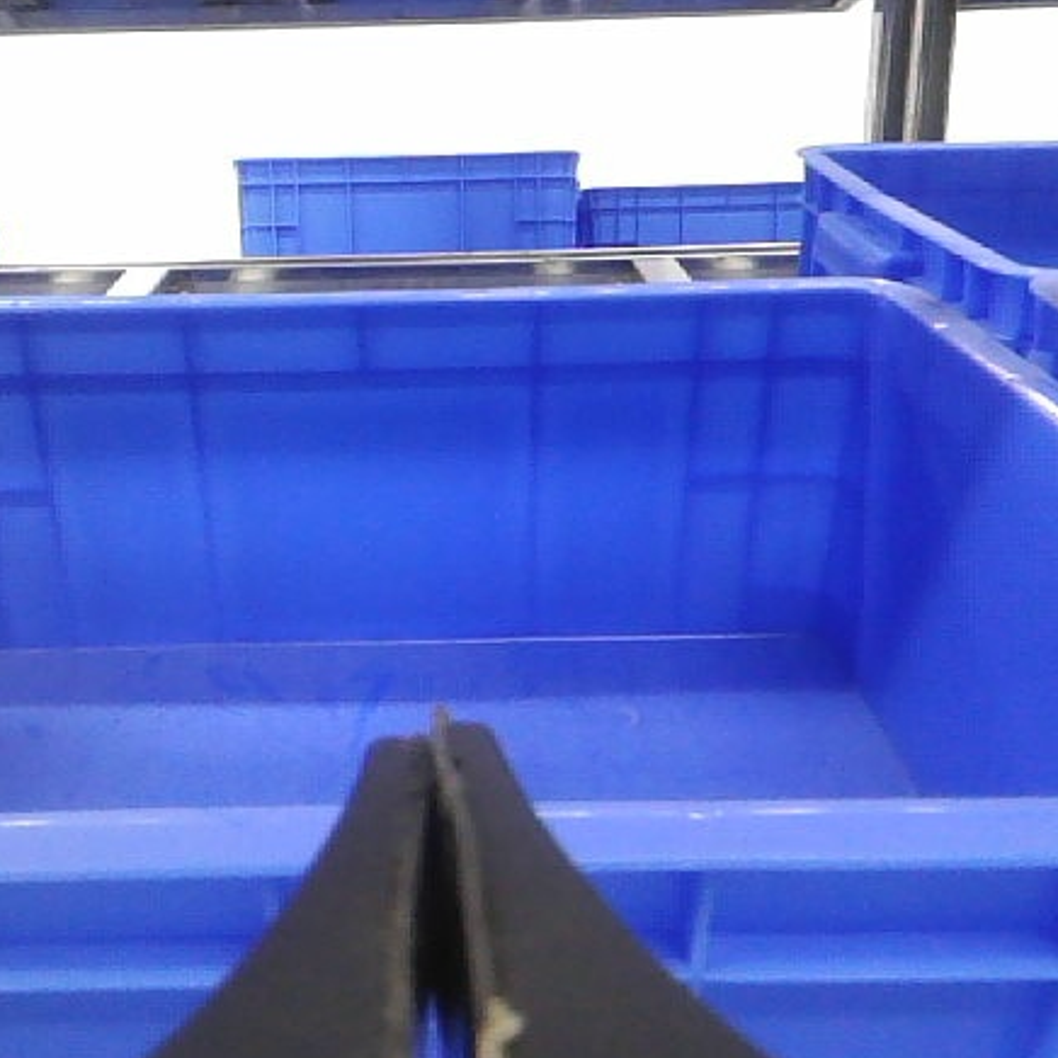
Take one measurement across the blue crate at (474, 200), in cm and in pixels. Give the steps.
Actual size: about 41.8 cm
Edge pixels: (242, 208), (577, 200)
Size in the image = sqrt((577 - 242)^2 + (208 - 200)^2) = 335 px
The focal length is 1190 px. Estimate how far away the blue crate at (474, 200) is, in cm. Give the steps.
Distance from the camera = focal length * actual size / size in the image = 1190 * 41.8 / 335 = 148.5 cm
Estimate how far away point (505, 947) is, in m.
0.077
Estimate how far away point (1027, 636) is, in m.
0.356
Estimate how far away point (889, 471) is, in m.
0.457
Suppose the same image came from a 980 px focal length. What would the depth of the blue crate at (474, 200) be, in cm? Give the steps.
Distance from the camera = focal length * actual size / size in the image = 980 * 41.8 / 335 = 122.3 cm
